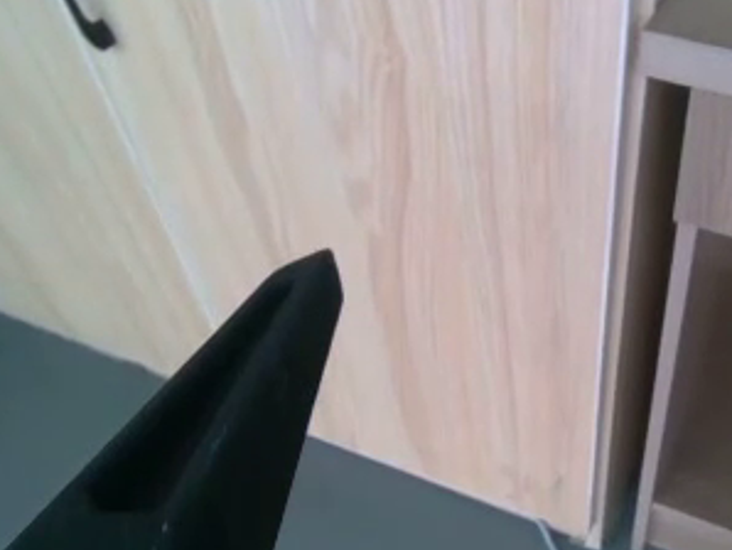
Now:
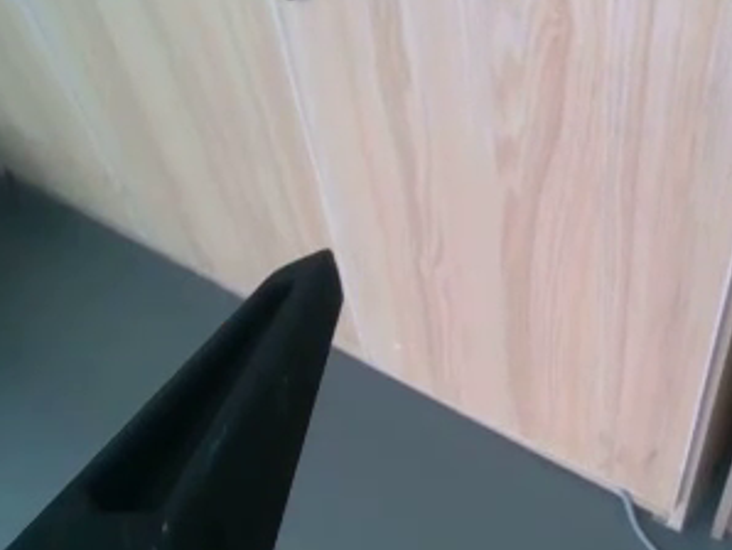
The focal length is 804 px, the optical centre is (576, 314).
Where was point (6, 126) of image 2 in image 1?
out of view
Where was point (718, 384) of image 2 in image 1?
[612, 407]
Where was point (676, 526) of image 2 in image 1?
[595, 546]
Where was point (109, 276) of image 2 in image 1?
out of view
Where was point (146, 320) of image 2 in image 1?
[12, 394]
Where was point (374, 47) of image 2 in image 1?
[203, 96]
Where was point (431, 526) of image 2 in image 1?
out of view
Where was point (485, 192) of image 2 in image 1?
[345, 236]
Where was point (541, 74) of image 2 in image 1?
[381, 113]
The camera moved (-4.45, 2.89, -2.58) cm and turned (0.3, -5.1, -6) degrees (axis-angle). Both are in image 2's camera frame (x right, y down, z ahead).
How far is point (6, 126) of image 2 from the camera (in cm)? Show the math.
Match in image 1: out of view, so can't triangulate
Depth by eye ≈ 111.0 cm
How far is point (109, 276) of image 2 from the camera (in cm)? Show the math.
Match in image 1: out of view, so can't triangulate
Depth by eye ≈ 122.6 cm
